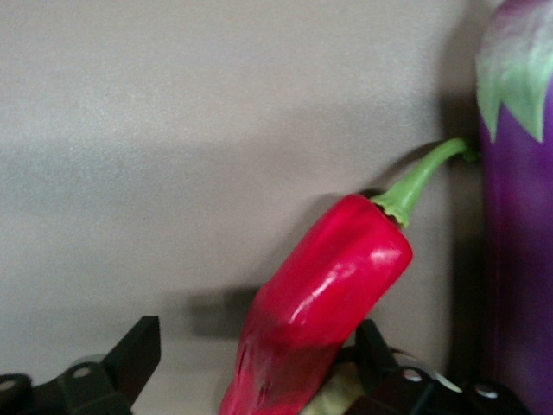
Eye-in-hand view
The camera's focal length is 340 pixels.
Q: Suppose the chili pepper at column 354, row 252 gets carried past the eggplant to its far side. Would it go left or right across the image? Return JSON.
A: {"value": "right"}
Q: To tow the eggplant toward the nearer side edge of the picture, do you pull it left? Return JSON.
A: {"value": "no"}
